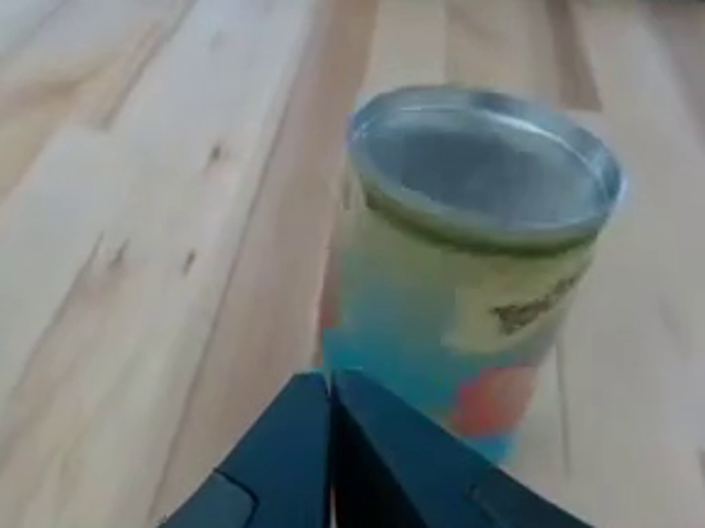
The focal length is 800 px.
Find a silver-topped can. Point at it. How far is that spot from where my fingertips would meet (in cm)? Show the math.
Where the fingertips would meet: at (325, 405), depth ≈ 11.0 cm
Silver-topped can: at (485, 184), depth ≈ 19.4 cm
Ahead = object depth − fingertip depth = 19.4 − 11.0 = 8.4 cm
Right of the fingertips ≈ 4.7 cm
Down from the fingertips ≈ -3.9 cm
Straight-line distance = √(ahead² + right² + down²) = √(8.4² + 4.7² + (-3.9)²) = 10.4 cm
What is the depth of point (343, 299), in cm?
21.3
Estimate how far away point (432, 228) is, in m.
0.182
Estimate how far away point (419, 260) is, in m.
0.189
